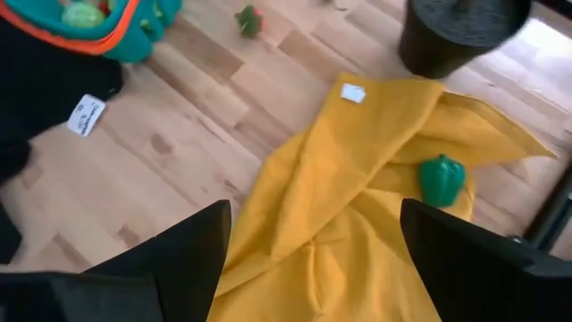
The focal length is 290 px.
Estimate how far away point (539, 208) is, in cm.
33.8
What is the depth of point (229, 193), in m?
0.352
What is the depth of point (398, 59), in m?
0.386
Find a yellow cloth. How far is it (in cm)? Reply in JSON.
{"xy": [358, 223], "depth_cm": 33.3}
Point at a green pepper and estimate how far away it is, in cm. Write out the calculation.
Position in the image: (440, 179)
Endpoints: (418, 171), (460, 191)
Size in pixels = √((460 - 418)² + (191 - 171)²) = 47 px
Actual size ≈ 4.8 cm
Depth = focal length × actual size / size in pixels = 290 × 4.8 / 47 = 29.6 cm
